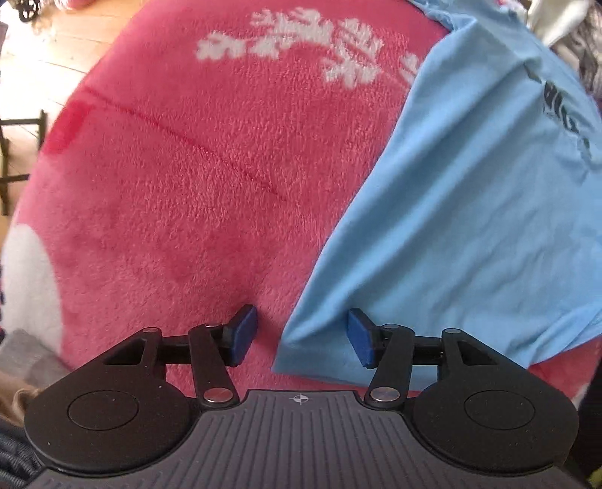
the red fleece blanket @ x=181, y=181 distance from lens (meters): 0.136
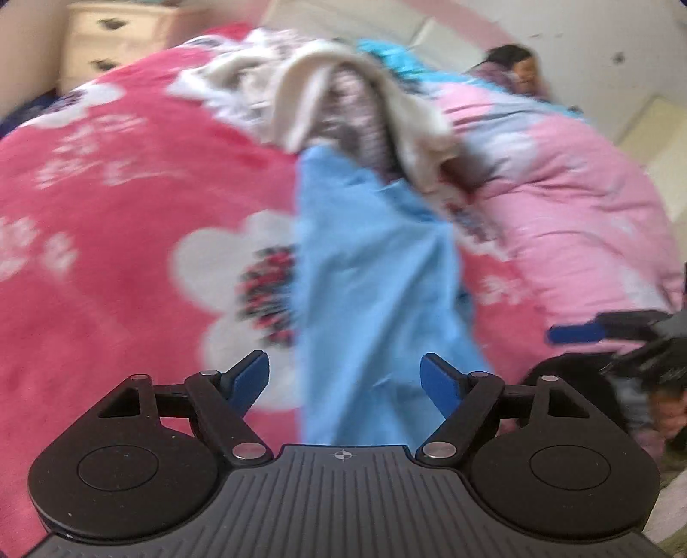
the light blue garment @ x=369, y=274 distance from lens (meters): 0.339
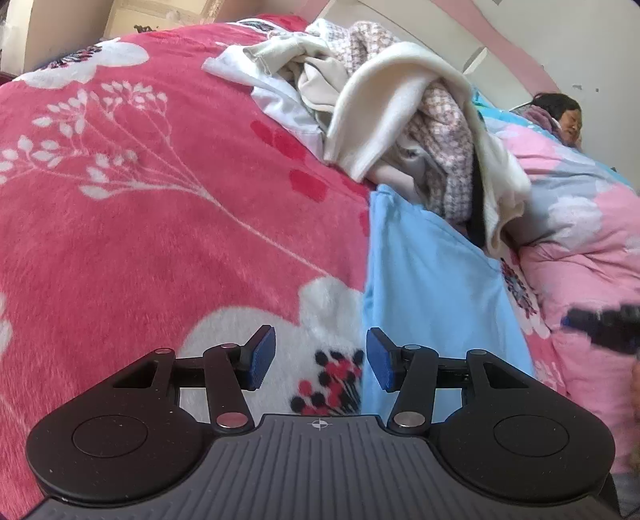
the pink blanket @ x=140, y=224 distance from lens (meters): 0.166
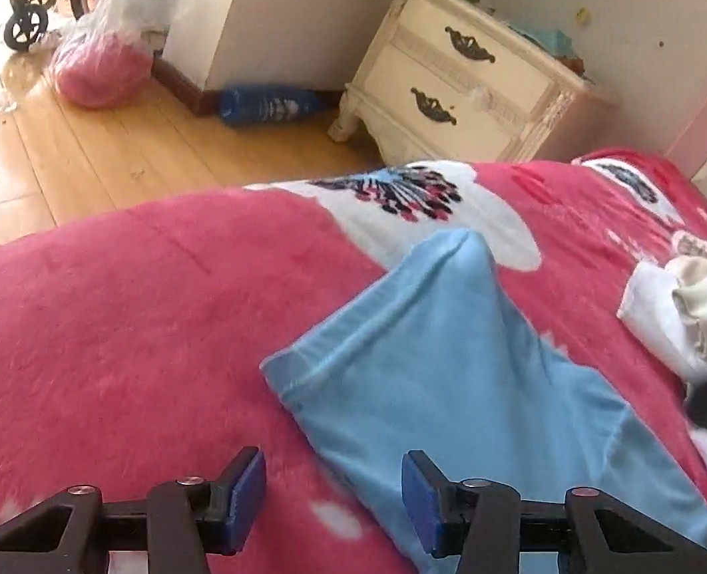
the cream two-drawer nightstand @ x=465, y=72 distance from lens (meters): 1.040
